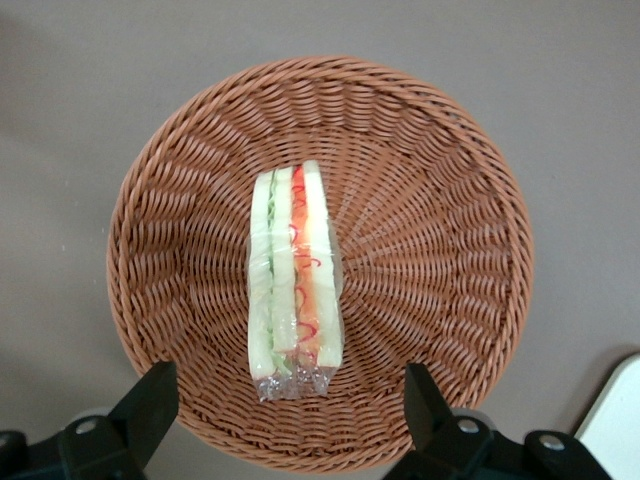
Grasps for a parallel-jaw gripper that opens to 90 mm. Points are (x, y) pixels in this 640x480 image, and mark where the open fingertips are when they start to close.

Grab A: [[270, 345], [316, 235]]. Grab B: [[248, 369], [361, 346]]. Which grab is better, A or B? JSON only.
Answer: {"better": "B", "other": "finger_hits_object"}

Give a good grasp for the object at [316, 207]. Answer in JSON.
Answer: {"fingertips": [[233, 304], [352, 278]]}

